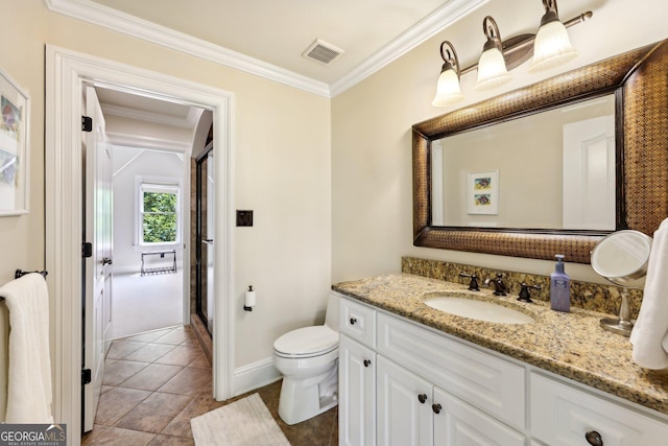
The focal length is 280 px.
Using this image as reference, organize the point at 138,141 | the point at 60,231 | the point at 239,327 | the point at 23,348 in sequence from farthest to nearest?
1. the point at 138,141
2. the point at 239,327
3. the point at 60,231
4. the point at 23,348

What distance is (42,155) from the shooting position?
142 cm

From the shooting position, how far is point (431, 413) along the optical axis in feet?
3.24

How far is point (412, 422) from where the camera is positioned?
1.05 metres

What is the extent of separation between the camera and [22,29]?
119cm

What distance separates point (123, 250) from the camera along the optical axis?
20.3 ft

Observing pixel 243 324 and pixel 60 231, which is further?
pixel 243 324

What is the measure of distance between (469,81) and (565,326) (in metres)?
1.24

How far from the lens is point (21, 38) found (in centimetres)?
118

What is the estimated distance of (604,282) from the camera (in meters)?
1.08

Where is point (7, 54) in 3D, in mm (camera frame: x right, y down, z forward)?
(-1222, -630, 1053)

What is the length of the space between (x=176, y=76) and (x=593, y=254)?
235 cm

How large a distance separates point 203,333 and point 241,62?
8.38 ft

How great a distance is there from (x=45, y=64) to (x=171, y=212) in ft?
19.3

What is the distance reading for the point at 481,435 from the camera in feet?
2.79

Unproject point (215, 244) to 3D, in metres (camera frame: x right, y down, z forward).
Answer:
(-0.85, 0.16, 2.01)

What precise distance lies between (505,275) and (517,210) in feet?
1.02

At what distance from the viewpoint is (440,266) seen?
63.4 inches

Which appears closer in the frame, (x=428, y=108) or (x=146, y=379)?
(x=428, y=108)

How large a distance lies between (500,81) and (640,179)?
2.07 feet

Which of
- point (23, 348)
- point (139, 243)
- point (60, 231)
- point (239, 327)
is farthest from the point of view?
point (139, 243)

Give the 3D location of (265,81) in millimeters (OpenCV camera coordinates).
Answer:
(-532, -1096, 2186)

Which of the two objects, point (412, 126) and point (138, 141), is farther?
point (138, 141)
